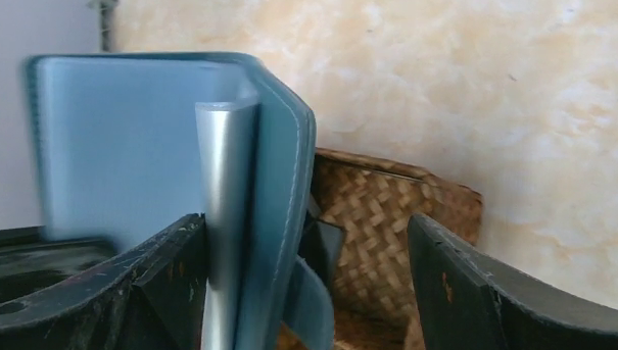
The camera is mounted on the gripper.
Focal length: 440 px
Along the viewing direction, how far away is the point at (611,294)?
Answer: Approximately 25.2 centimetres.
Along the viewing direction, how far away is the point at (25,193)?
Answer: Approximately 65.8 centimetres.
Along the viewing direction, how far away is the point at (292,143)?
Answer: Approximately 11.8 centimetres.
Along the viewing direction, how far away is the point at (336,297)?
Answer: Approximately 35.0 centimetres.
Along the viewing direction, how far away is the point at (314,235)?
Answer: Approximately 36.9 centimetres.
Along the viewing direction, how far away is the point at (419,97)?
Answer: Approximately 34.1 centimetres.
